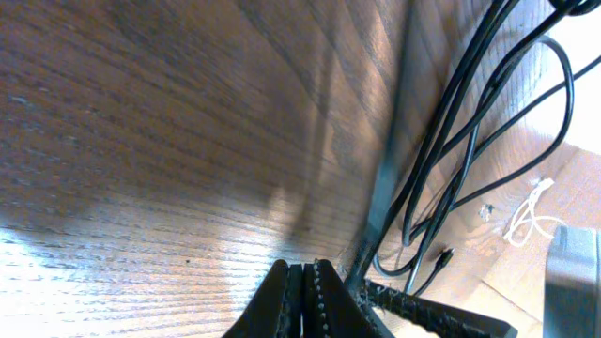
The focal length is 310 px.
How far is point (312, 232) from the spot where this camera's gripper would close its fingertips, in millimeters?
48

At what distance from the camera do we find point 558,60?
0.273m

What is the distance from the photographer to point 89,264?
0.080 metres

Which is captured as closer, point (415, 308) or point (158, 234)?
point (158, 234)

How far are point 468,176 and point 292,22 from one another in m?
0.236

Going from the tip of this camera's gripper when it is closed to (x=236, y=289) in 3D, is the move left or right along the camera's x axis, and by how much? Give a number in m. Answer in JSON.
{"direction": "left", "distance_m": 0.027}

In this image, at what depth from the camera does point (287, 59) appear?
0.088 meters

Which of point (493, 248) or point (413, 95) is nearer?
point (413, 95)

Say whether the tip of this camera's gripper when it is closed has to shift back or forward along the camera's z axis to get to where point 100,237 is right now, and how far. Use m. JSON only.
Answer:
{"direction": "back", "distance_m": 0.017}

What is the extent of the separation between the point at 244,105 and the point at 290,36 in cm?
2.3

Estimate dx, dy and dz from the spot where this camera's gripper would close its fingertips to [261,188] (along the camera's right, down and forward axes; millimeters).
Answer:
(-14, -27, 12)

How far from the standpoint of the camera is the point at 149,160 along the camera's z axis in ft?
0.251

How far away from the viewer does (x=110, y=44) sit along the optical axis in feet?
0.197

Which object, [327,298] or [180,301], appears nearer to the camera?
[327,298]

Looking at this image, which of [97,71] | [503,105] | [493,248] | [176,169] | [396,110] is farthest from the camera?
[493,248]

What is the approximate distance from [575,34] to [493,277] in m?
0.694

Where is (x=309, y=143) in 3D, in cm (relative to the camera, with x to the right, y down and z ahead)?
(0.2, -1.0, 11.2)

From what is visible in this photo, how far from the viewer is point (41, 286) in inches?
2.93

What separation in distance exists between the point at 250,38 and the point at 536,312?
0.913m

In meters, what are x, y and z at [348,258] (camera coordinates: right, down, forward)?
(0.028, 0.054, 0.184)

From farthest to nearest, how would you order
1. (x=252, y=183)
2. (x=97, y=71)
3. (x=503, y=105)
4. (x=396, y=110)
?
(x=503, y=105) > (x=396, y=110) > (x=252, y=183) > (x=97, y=71)

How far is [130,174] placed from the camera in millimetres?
75

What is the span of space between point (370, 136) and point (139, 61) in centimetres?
9.6

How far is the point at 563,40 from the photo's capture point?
0.249 meters

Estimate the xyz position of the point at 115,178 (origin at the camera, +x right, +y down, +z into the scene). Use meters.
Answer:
(-0.045, 0.002, 0.073)

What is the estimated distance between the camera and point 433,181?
212 mm

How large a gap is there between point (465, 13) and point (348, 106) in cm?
7.5
